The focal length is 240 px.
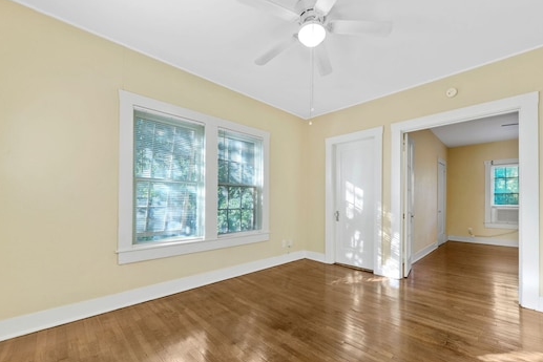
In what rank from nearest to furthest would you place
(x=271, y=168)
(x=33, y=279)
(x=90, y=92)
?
(x=33, y=279) < (x=90, y=92) < (x=271, y=168)

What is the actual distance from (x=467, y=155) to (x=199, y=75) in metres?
7.17

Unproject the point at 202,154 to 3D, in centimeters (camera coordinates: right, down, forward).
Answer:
(-93, -34, 335)

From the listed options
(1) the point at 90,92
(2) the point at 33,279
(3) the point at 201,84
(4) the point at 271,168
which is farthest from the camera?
(4) the point at 271,168

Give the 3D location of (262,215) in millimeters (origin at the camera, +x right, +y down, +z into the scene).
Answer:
(-143, 597, 4001)

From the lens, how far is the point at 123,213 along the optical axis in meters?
2.61

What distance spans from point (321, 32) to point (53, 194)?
2745 mm

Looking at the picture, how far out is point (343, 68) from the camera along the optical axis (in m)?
3.06

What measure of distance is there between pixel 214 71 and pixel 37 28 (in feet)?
5.37

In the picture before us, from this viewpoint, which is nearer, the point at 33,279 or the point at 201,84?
the point at 33,279

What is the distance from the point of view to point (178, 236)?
3.07 meters

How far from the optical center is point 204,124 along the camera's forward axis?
3.35 metres

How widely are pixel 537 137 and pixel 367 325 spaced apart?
2.63m

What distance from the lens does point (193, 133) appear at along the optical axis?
3.31 metres

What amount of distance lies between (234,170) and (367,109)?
235 centimetres

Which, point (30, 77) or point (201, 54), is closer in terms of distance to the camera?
point (30, 77)

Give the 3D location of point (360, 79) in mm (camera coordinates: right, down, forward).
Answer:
(1218, -1358, 3302)

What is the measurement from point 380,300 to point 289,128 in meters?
3.20

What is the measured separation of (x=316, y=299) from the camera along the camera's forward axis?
267 cm

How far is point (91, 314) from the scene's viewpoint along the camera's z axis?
92.3 inches

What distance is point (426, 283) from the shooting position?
122 inches

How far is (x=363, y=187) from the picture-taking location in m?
3.96

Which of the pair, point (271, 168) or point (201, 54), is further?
point (271, 168)
